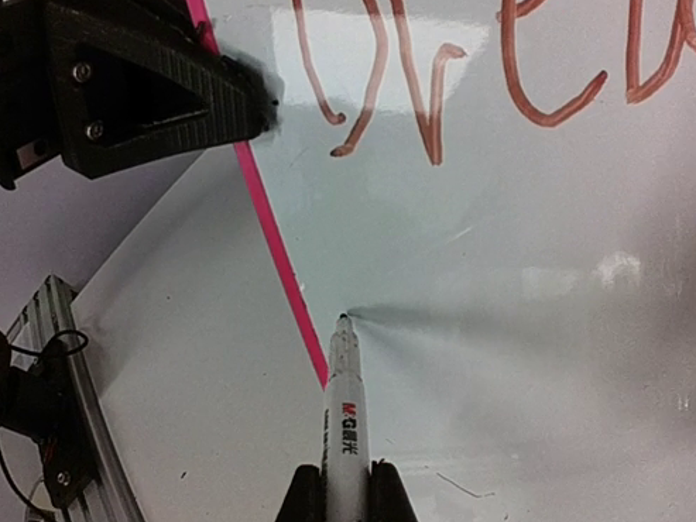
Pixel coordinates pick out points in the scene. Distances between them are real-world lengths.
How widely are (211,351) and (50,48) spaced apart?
0.306m

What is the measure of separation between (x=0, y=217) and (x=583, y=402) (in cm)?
59.5

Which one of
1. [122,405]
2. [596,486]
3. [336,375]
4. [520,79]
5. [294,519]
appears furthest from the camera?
[122,405]

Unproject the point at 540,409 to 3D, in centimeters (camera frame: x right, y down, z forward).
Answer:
(5.8, 4.6, 13.6)

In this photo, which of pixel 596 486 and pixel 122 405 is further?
pixel 122 405

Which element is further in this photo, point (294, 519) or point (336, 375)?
point (336, 375)

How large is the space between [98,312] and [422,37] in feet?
1.699

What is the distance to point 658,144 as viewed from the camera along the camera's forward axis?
88mm

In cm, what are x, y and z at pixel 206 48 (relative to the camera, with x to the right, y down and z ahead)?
(-4.0, -6.0, 12.5)

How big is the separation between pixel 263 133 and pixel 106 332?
434mm

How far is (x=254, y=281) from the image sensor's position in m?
0.412

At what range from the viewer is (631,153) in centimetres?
9.2

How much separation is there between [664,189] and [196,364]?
377mm

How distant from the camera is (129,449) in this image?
0.381 metres

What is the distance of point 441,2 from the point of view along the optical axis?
0.094 metres

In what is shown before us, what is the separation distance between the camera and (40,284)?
0.545 metres

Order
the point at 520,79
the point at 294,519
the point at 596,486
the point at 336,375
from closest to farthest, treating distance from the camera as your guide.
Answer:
the point at 294,519 < the point at 520,79 < the point at 336,375 < the point at 596,486

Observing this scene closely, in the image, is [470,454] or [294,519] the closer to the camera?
[294,519]

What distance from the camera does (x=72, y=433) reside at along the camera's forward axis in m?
0.394

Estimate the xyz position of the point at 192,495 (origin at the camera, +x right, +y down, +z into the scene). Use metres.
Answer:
(-0.117, 0.179, 0.329)

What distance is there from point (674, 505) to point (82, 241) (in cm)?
62.8

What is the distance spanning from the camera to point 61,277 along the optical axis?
0.558 m

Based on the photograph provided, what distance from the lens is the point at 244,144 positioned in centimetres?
13.6
